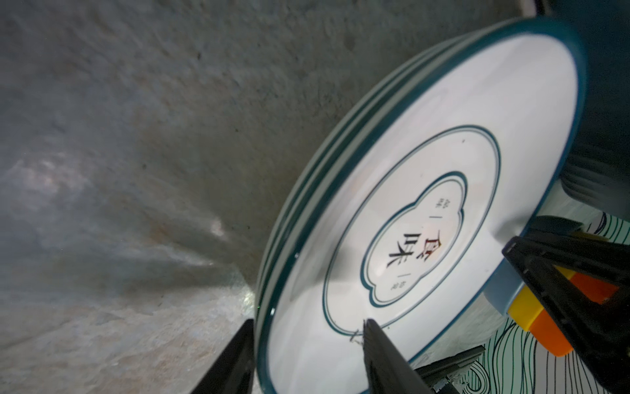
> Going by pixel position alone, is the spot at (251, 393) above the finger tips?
No.
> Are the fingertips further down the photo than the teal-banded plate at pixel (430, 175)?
Yes.
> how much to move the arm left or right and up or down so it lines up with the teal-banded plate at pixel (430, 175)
5.9 cm to the right; 5.1 cm up.
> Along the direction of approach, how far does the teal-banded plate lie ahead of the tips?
Roughly 3.8 cm.
